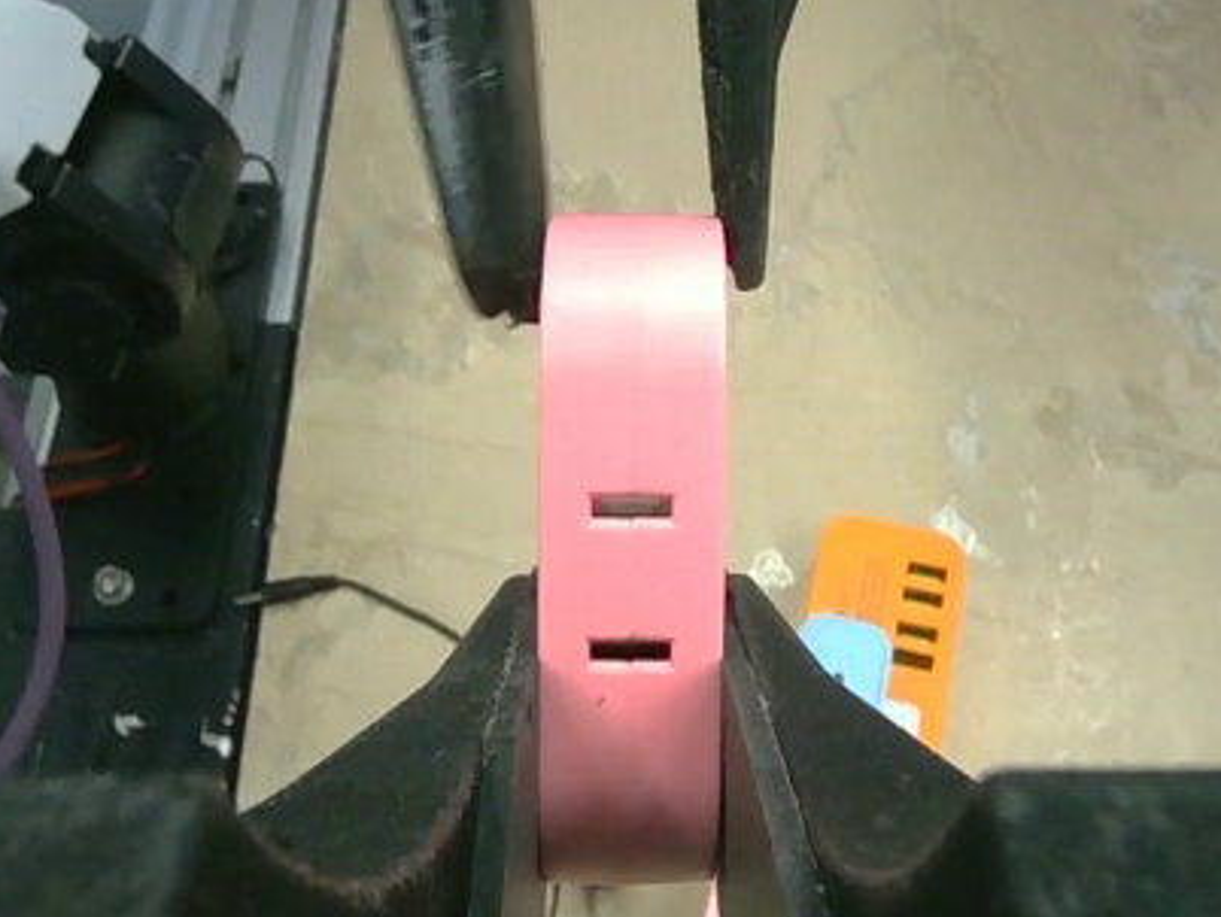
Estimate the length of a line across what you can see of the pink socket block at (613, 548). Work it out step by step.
Real span ≈ 1.5 cm
Edge pixels: (542, 548), (724, 550)
Span in the image = √((724 − 542)² + (550 − 548)²) = 182 px
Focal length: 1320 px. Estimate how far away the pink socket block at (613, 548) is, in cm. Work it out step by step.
Depth = focal length × real span / span in the image = 1320 × 1.5 / 182 = 10.9 cm
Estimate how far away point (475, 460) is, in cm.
49.8
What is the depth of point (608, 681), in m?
0.101
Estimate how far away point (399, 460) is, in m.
0.498
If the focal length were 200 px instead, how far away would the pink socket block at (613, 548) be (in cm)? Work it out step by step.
Depth = focal length × real span / span in the image = 200 × 1.5 / 182 = 1.6 cm
